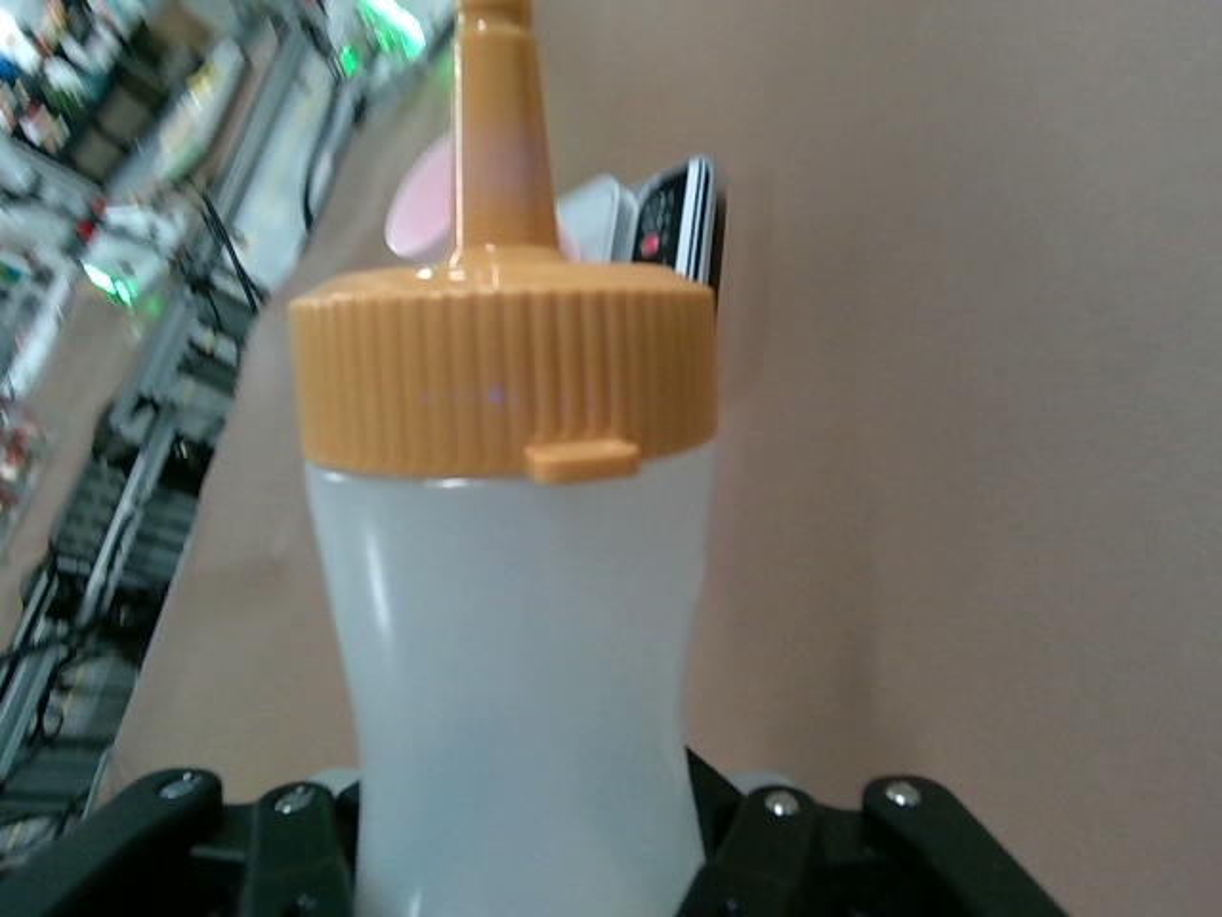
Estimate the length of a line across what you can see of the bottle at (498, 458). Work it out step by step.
Actual span ≈ 4.8 cm
Endpoints: (306, 458), (715, 458)
Apparent span = 715 − 306 = 409 px
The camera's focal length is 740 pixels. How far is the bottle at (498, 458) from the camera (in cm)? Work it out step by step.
Depth = focal length × actual span ÷ apparent span = 740 × 4.8 ÷ 409 = 8.7 cm
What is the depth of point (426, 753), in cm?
8.7
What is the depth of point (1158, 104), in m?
0.276
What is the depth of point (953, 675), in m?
0.245
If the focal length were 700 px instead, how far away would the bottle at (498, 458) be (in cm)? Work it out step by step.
Depth = focal length × actual span ÷ apparent span = 700 × 4.8 ÷ 409 = 8.2 cm
